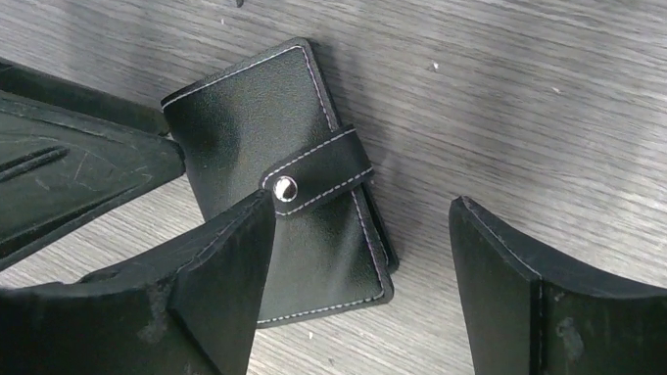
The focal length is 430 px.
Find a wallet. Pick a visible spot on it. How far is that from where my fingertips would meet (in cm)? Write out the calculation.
Where the fingertips would meet: pixel (361, 203), depth ≈ 14.9 cm
Wallet: pixel (275, 164), depth ≈ 16.3 cm
Forward = object depth − fingertip depth = 16.3 − 14.9 = 1.4 cm
Right of the fingertips ≈ -3.3 cm
Down from the fingertips ≈ -1.3 cm
Distance = √(forward² + right² + down²) = √(1.4² + (-3.3)² + (-1.3)²) = 3.8 cm
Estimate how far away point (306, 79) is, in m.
0.158
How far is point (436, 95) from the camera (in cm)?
16.4
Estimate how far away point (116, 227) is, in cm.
21.7
